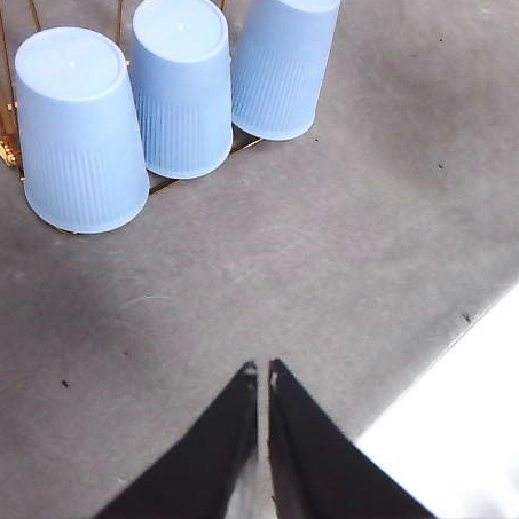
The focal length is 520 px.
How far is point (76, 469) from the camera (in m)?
0.324
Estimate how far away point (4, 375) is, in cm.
33.8
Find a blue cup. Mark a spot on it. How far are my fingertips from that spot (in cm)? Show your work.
Where the fingertips would meet: at (267, 377), depth: about 12.3 cm
Blue cup: at (87, 182), depth: about 31.2 cm
Ahead = object depth - fingertip depth = 31.2 - 12.3 = 18.9 cm
Right of the fingertips: about -10.6 cm
Down from the fingertips: about -7.2 cm
Distance = sqrt(ahead^2 + right^2 + down^2) = sqrt(18.9^2 + (-10.6)^2 + (-7.2)^2) = 22.8 cm
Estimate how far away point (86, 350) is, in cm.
35.7
